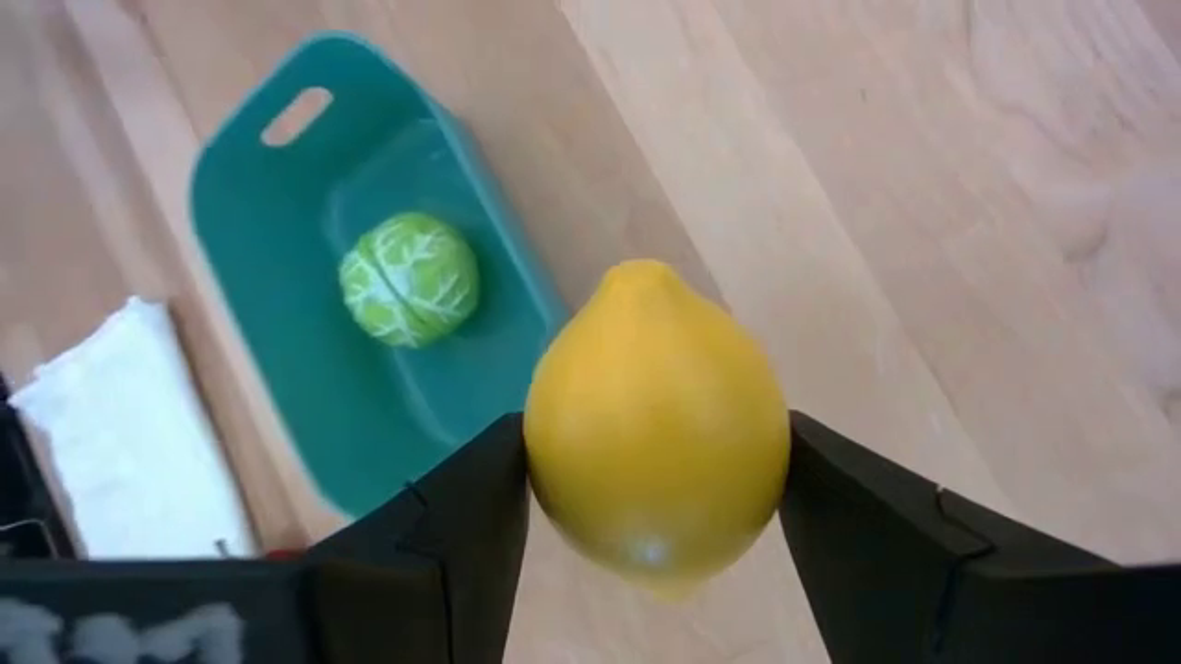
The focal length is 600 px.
Q1. gripper aperture needed for the yellow oval toy lemon at (x=657, y=443)?
A1. Approx. 1.6 in

Q2. Could you check which is nearer to the camera, the white cloth at (x=113, y=403) or the yellow oval toy lemon at (x=657, y=443)?
A2. The yellow oval toy lemon

